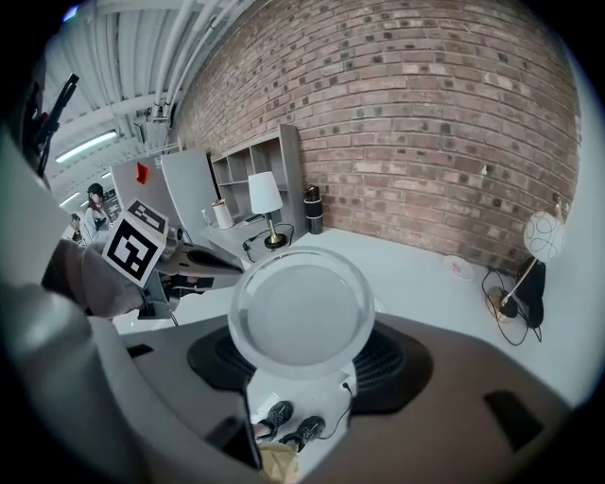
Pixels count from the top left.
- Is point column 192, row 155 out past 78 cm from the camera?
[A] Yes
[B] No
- [A] Yes
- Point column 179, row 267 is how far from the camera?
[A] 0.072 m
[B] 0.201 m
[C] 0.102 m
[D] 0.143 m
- [D] 0.143 m
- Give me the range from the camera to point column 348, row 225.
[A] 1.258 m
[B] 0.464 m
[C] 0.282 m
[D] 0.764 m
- [D] 0.764 m
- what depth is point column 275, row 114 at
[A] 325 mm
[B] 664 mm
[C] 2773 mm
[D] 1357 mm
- [B] 664 mm
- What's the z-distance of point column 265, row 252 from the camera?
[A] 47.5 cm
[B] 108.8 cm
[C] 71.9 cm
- [C] 71.9 cm
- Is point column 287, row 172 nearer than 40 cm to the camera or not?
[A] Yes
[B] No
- [B] No
